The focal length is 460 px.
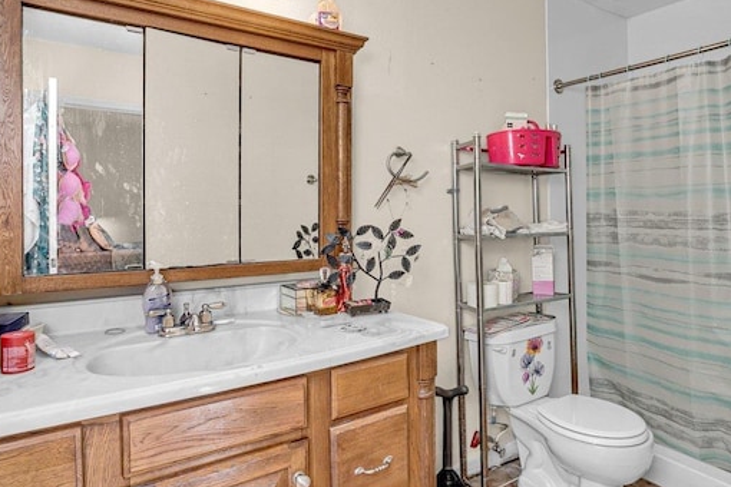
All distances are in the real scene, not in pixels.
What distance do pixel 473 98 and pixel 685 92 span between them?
944 millimetres

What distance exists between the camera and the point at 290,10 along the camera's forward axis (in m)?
1.65

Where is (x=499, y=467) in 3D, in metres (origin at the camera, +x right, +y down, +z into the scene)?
(0.65, 1.09, 2.29)

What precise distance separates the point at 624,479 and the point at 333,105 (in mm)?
1730

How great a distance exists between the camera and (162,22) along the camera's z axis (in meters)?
1.36

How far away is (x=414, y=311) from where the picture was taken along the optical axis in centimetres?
202

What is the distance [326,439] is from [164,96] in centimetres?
110

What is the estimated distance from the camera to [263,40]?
1525 mm

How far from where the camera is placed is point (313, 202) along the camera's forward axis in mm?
1674

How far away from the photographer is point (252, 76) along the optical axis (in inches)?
60.6

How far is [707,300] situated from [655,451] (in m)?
0.77

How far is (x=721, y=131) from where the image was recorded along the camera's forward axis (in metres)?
1.96

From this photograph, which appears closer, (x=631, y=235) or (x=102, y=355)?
(x=102, y=355)

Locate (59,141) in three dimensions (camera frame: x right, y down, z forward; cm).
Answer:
(-83, -28, 125)

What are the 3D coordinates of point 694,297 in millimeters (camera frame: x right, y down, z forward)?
(1478, 239, 2078)

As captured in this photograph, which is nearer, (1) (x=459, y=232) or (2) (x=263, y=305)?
(2) (x=263, y=305)

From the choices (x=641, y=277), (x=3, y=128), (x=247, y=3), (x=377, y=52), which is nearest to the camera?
(x=3, y=128)

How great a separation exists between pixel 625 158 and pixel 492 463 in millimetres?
1636

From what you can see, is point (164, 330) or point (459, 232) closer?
point (164, 330)

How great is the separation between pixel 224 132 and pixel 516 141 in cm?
122

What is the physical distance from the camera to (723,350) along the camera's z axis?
2014 mm

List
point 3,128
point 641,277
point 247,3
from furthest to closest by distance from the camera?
point 641,277
point 247,3
point 3,128

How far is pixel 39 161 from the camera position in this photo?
123 cm
